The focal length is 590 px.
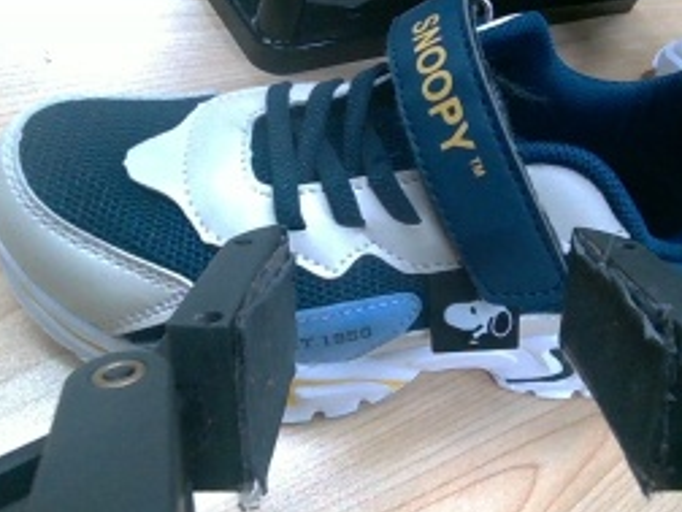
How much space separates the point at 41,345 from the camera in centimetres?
16.9

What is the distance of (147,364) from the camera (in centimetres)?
7.7

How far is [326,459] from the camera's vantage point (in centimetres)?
16.9

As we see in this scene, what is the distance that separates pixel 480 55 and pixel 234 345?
86 mm

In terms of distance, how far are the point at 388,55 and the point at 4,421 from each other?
134 mm

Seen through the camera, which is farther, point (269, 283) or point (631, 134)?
point (631, 134)

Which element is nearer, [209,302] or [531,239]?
[209,302]

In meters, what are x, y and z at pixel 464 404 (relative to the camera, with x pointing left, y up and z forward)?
(-0.041, -0.049, 0.189)

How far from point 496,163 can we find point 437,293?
35 millimetres

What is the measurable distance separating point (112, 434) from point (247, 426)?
20 mm

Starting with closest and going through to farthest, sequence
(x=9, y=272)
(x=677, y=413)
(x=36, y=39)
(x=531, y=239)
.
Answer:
(x=677, y=413) → (x=531, y=239) → (x=9, y=272) → (x=36, y=39)

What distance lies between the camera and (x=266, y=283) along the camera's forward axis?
91mm

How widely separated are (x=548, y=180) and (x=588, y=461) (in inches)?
4.25

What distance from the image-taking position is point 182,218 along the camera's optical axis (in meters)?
0.144

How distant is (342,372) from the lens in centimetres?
15.7

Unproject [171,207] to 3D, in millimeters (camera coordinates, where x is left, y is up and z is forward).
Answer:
(40, 11, 145)

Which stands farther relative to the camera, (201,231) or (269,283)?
(201,231)

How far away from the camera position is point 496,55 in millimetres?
154

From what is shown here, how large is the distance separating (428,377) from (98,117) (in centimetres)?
12.3

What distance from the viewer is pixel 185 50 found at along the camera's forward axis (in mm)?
246

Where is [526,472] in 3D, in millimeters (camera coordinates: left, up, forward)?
(-60, -70, 181)

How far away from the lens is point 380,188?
139mm

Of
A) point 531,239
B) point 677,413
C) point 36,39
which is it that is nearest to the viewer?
point 677,413
